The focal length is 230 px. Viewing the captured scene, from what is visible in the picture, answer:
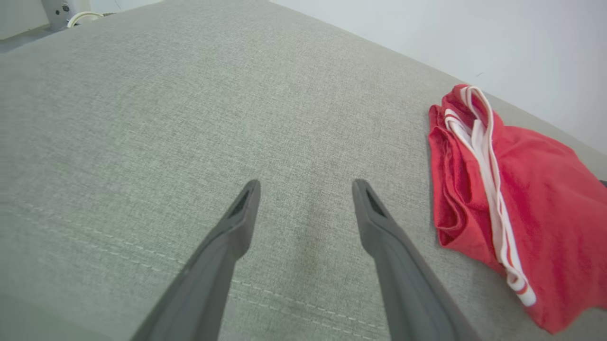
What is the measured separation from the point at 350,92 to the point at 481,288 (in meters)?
0.182

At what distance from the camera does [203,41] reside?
219 mm

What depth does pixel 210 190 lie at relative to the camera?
0.137m

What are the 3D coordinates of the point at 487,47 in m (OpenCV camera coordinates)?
(0.419, -0.263, 0.492)

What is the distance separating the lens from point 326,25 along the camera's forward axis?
35.5 cm

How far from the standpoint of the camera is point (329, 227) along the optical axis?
0.141 m

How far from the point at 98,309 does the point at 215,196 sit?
7.5cm

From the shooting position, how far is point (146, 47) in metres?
0.196

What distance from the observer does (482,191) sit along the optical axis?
0.158 meters

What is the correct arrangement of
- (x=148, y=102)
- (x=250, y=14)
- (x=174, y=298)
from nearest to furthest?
(x=174, y=298), (x=148, y=102), (x=250, y=14)

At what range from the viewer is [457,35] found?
49.2 centimetres

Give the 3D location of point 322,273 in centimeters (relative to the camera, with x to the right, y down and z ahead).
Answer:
(1.2, 6.1, 12.8)

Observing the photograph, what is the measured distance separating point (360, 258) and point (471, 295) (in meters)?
0.076

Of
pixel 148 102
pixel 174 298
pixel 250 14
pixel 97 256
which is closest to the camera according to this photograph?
pixel 174 298

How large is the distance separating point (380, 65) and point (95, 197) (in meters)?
0.304

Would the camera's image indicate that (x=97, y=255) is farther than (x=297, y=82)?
No

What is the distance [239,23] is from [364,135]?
20.3 centimetres

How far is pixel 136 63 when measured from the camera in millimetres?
179

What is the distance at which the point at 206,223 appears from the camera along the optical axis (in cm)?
12.8

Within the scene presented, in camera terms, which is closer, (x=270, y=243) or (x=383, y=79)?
(x=270, y=243)

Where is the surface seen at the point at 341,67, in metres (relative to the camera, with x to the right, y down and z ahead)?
(0.045, -0.106, 0.249)

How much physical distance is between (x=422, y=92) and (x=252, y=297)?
0.266 meters

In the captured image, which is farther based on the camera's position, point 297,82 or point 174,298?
point 297,82
